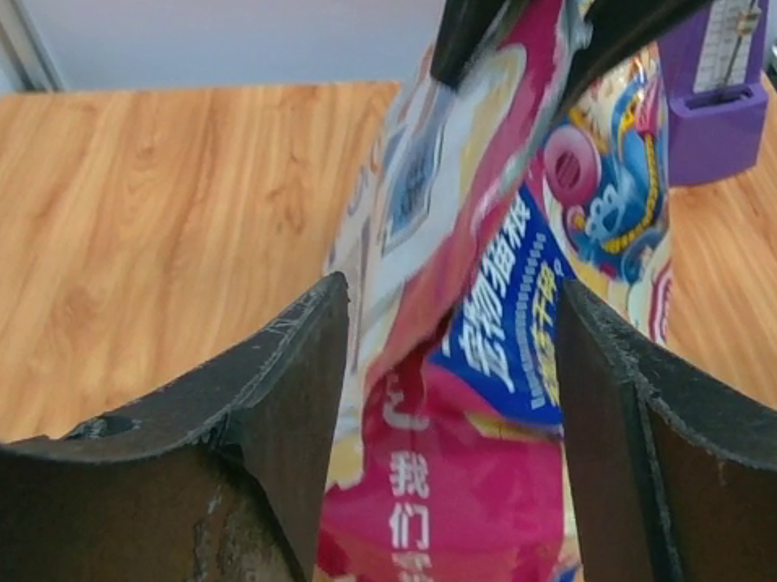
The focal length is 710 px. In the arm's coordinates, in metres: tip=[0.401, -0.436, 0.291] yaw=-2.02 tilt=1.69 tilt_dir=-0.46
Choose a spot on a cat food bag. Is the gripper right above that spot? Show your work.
Cat food bag: at (438, 260)
Where the gripper would land: (467, 457)
Gap right in the image ~ -0.004 m
Gap up in the image ~ 0.015 m
Image right, in the arm's axes = (cos(yaw), sin(yaw)) = (cos(-2.02), sin(-2.02)) = (-0.434, -0.901)
Image up, in the arm's axes = (-sin(yaw), cos(yaw)) = (0.901, -0.434)
Move = gap right * image right + gap up * image up = -0.004 * (-0.434, -0.901) + 0.015 * (0.901, -0.434) = (0.015, -0.003) m
Goal = tip + move = (0.401, -0.436) + (0.015, -0.003) = (0.416, -0.439) m
Distance to move = sqrt(0.015**2 + (-0.003)**2) = 0.015 m
Lined up (within 0.02 m)? 0.015 < 0.02, so yes
